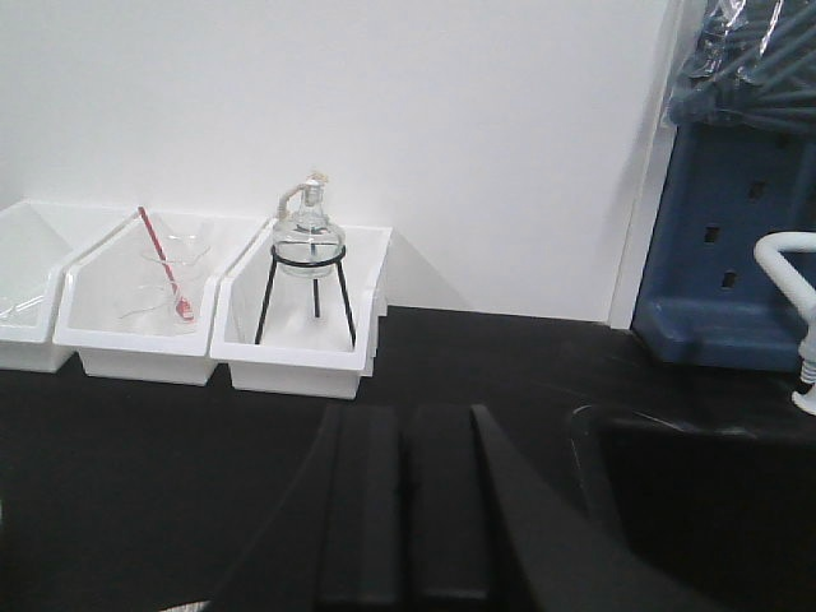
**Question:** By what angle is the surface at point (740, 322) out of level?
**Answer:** 6°

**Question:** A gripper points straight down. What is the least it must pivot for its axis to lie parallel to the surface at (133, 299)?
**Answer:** 15°

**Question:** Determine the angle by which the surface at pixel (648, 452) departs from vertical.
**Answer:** 89°

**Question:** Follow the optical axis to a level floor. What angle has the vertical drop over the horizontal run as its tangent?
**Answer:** 29°

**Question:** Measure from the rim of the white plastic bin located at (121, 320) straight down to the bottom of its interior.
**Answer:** 10 centimeters

